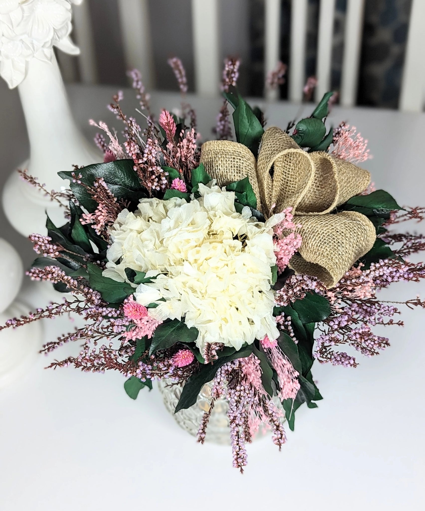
<question>Tell me the distance from the viewpoint to the clear glass vase. Answer in a sentence.</question>
<answer>The camera depth at the clear glass vase is 72.9 centimetres.</answer>
<question>From where this photo was taken, how far away is the green preserved leaf at (107, 174)? Answer in a sentence.</question>
<answer>The green preserved leaf at (107, 174) has a depth from the camera of 63.8 centimetres.</answer>
<question>Straight-line distance, the green preserved leaf at (107, 174) to the spot at pixel (304, 316)? Answer in a sentence.</question>
<answer>The distance from the green preserved leaf at (107, 174) to the spot at pixel (304, 316) is 20.0 centimetres.</answer>
<question>What's the distance from my viewpoint to the dark green foliage at (206, 377)? Answer in a sentence.</question>
<answer>The range from the camera to the dark green foliage at (206, 377) is 61.4 centimetres.</answer>
